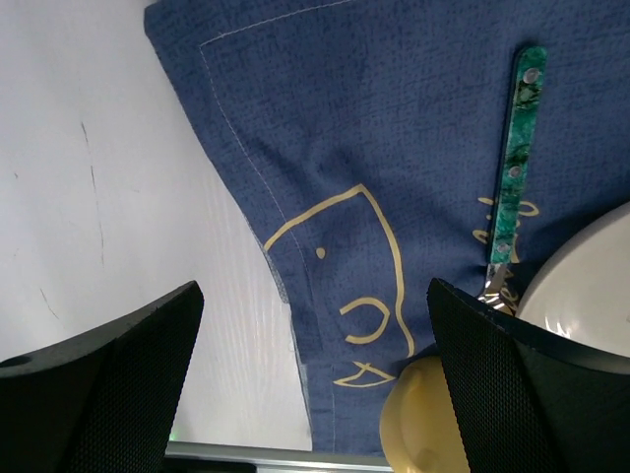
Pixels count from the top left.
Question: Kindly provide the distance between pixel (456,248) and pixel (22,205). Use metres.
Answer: around 0.262 meters

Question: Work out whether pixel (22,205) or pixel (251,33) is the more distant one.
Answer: pixel (22,205)

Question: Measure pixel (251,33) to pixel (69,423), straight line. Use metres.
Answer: around 0.159 meters

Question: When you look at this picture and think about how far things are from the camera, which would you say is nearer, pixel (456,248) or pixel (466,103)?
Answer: pixel (466,103)

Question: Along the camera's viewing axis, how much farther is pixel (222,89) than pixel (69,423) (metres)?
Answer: around 0.112 meters

